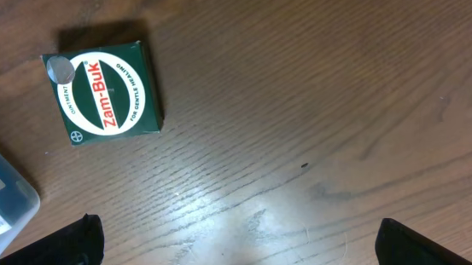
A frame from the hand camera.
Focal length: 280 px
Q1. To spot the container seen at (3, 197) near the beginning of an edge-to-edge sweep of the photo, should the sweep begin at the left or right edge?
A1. left

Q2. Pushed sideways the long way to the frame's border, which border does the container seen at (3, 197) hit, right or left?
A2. right

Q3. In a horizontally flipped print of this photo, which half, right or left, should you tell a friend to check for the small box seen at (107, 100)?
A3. right

